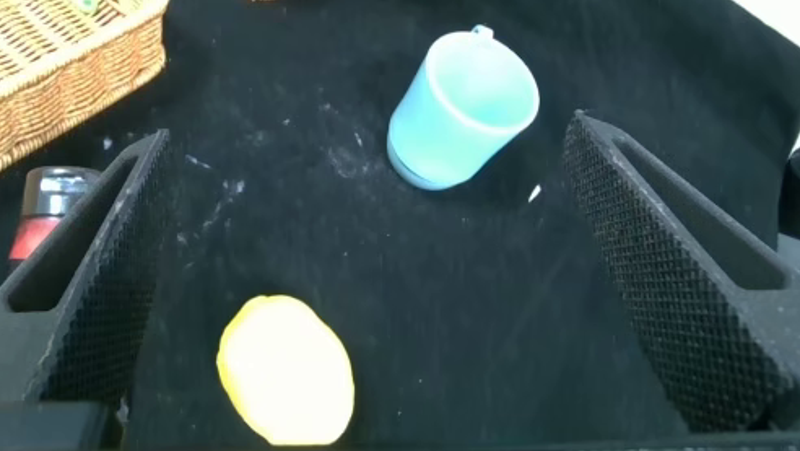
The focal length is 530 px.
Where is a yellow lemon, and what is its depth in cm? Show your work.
Pixel: (285, 370)
Opposite edges: (244, 418), (332, 331)
Span in the image = sqrt((332 - 244)^2 + (418 - 331)^2) = 124 px
Physical span ≈ 5.8 cm
Depth = focal length * physical span / span in the image = 530 * 5.8 / 124 = 24.8 cm
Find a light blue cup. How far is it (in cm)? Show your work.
Pixel: (459, 142)
Opposite edges: (395, 170), (513, 52)
Span in the image = sqrt((513 - 395)^2 + (170 - 52)^2) = 167 px
Physical span ≈ 11.4 cm
Depth = focal length * physical span / span in the image = 530 * 11.4 / 167 = 36.2 cm
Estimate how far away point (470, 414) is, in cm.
31.4
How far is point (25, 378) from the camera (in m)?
0.068
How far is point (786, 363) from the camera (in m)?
0.067
